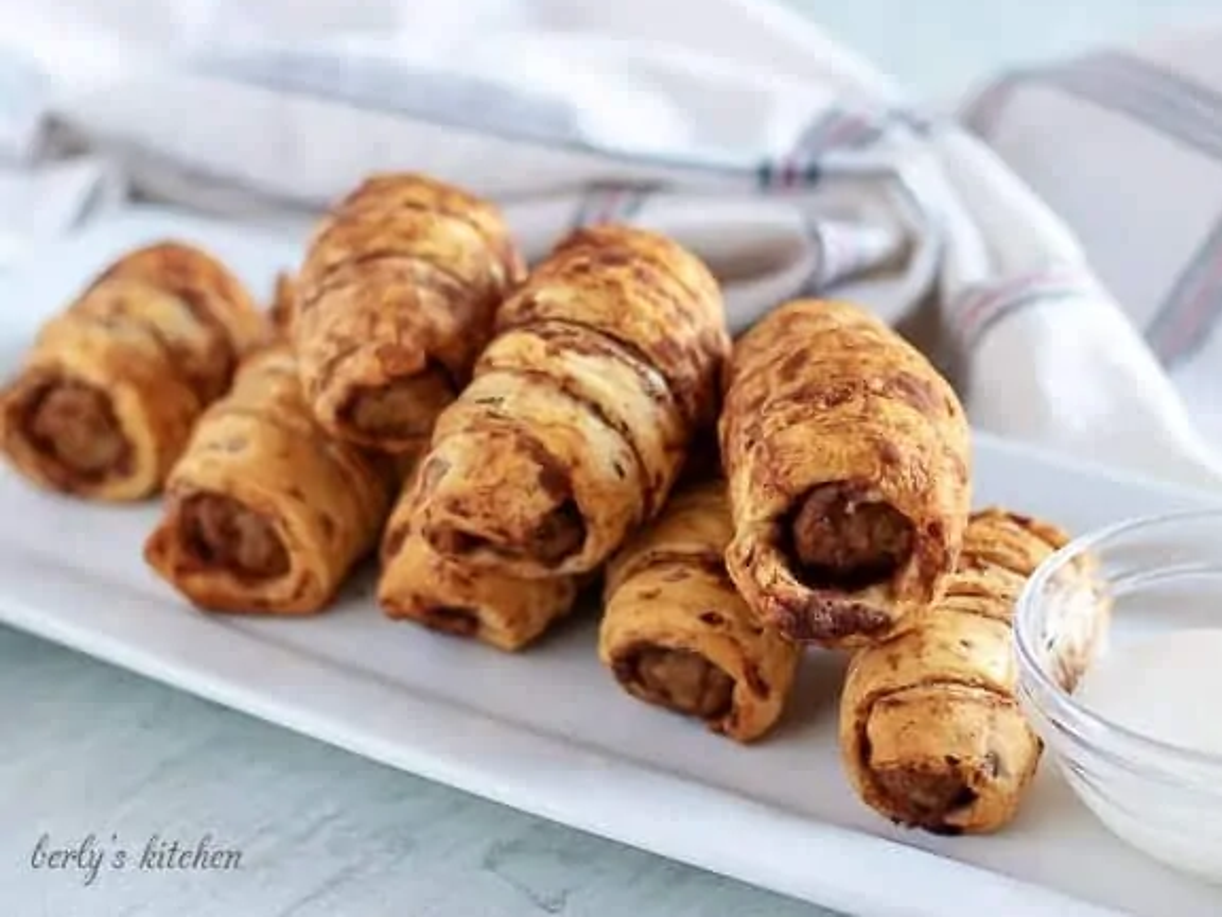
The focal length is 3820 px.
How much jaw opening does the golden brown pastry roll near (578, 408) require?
4 centimeters
